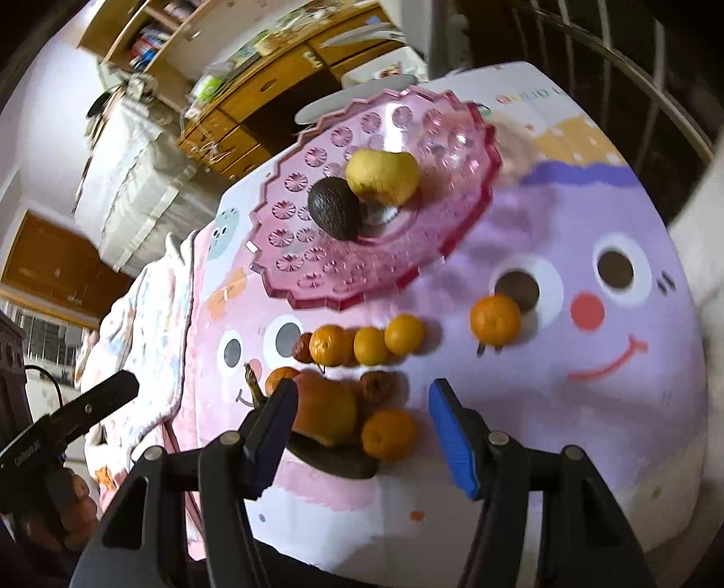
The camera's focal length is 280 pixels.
[INFO] the dark avocado at (335, 208) vs the red apple at (326, 412) farther: the dark avocado
[INFO] the spot at pixel (395, 344) depth value: 0.224 m
[INFO] the pink scalloped plastic plate at (317, 276) camera range: 0.266 m
[INFO] which nearer the spot at pixel (213, 325) vs the yellow fruit at (383, 177): the yellow fruit at (383, 177)
[INFO] distance camera to the spot at pixel (324, 160): 0.320 m
[INFO] estimated depth of the spot at pixel (421, 487): 0.203 m
